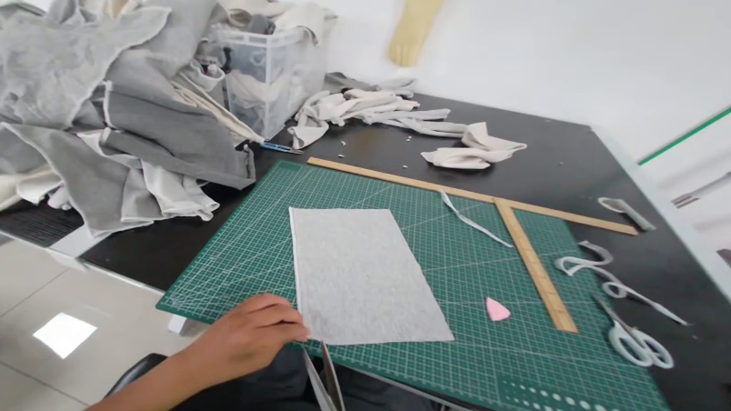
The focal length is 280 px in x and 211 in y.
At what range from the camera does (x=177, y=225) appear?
0.449 m

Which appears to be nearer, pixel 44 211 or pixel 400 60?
pixel 44 211

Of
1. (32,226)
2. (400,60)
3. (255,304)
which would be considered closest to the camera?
(255,304)

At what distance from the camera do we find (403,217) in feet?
1.842

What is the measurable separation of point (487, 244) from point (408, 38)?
0.972m

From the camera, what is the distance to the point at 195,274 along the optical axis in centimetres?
34.2

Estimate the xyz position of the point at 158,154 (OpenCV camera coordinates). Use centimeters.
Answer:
(-31.3, -10.5, 37.1)

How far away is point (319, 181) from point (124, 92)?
379 mm

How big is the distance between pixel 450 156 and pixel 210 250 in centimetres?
62.2

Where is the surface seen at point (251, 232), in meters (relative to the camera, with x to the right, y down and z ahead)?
(-0.185, 0.059, 0.426)

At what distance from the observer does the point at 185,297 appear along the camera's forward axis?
1.026 ft

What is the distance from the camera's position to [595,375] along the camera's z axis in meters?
0.413

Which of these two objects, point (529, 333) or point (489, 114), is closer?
point (529, 333)

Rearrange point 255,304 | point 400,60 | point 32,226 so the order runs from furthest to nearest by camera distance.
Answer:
point 400,60 > point 32,226 > point 255,304

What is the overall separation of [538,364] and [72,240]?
2.217 feet

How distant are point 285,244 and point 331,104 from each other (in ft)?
1.885

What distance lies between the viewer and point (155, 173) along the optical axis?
38.2 centimetres

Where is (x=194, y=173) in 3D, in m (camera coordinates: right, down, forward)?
(-0.280, -0.072, 0.415)

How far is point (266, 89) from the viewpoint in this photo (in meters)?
0.565

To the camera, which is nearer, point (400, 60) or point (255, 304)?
point (255, 304)

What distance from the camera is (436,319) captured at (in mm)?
398

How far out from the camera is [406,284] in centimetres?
42.9

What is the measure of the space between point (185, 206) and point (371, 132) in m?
0.608
